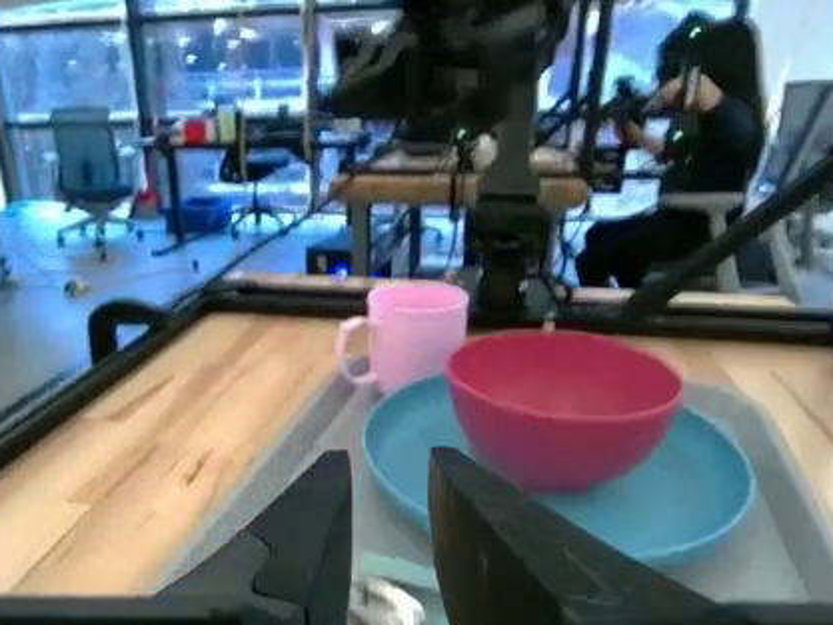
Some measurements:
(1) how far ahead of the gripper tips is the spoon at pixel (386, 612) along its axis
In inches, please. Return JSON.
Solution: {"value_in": 7.1}
